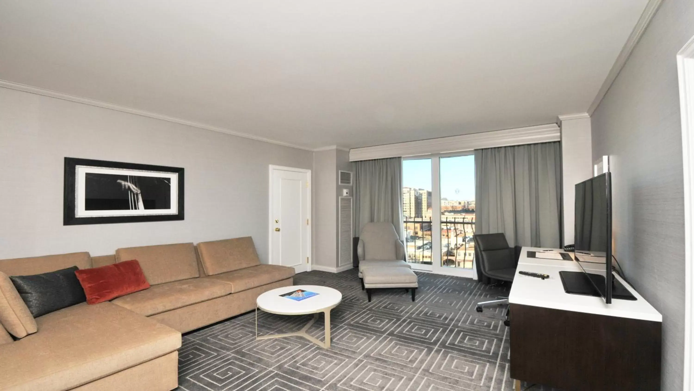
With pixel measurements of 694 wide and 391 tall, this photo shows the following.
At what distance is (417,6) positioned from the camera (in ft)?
5.79

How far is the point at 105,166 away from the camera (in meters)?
3.36

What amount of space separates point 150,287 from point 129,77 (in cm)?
210

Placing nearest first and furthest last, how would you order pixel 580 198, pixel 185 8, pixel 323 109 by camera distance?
pixel 185 8 < pixel 580 198 < pixel 323 109

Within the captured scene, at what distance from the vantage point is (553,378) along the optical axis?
1846 millimetres

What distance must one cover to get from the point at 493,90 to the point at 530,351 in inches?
93.2

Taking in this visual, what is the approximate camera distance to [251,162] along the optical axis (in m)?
4.98

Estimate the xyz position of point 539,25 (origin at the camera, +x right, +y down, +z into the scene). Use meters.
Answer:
(1.22, -1.08, 1.96)

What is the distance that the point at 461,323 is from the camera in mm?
3398

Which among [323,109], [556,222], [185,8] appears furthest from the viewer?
[556,222]

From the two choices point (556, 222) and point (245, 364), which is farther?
point (556, 222)

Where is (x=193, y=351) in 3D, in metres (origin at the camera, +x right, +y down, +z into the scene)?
(-1.42, 1.44, 2.84)

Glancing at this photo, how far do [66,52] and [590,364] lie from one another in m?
4.02

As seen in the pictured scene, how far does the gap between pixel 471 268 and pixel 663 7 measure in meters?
4.40

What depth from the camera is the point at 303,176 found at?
19.7ft

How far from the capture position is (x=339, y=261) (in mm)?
5992

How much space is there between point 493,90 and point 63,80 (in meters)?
4.02

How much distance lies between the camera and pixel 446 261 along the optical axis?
18.5 ft

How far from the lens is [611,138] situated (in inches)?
112

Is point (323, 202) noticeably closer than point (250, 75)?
No

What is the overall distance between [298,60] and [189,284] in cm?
267

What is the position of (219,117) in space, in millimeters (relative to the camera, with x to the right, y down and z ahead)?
(-1629, -1001, 3945)

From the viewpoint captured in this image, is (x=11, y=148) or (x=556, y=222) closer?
(x=11, y=148)
